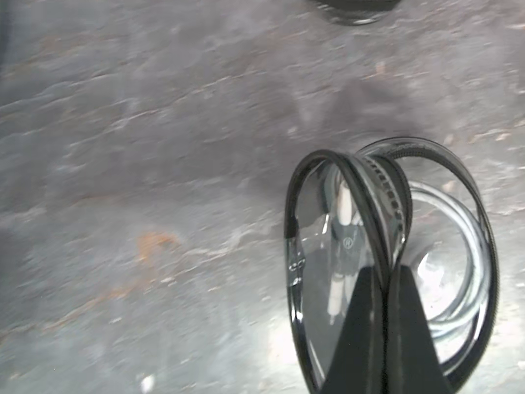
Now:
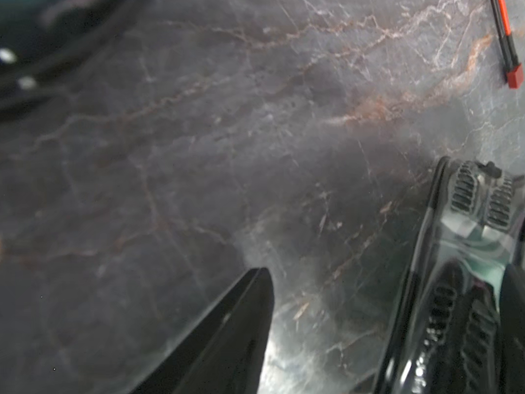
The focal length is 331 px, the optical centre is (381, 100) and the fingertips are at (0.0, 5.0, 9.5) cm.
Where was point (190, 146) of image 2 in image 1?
[441, 35]
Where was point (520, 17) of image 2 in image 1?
out of view
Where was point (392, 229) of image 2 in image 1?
out of view
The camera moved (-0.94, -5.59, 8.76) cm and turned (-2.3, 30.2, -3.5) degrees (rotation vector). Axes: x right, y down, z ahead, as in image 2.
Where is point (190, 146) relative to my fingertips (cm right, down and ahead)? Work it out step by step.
In image 1: (441, 35)
Lens distortion: small, but non-square pixels can throw off triangulation
Estimated depth ≈ 9.4 cm
Right of the camera = (x - centre x) * depth / focal length = (190 - 381) * 9.4 / 331 = -5.4 cm
Down from the camera = (y - centre y) * depth / focal length = (146 - 100) * 9.4 / 331 = 1.3 cm
Offset = (right, down, depth) - fingertips = (-5.4, 1.3, 9.4) - (0.0, 5.0, 9.5) = (-5.4, -3.7, -0.1) cm
Between the fingers? no
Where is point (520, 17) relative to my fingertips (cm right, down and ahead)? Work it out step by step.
In image 1: out of view, so can't triangulate
Estimated depth ≈ 22.5 cm
Right of the camera ≈ 9.4 cm
Down from the camera ≈ -5.2 cm
Offset = (right, down, depth) - fingertips = (9.4, -5.2, 22.5) - (0.0, 5.0, 9.5) = (9.4, -10.2, 13.0) cm
Between the fingers? no
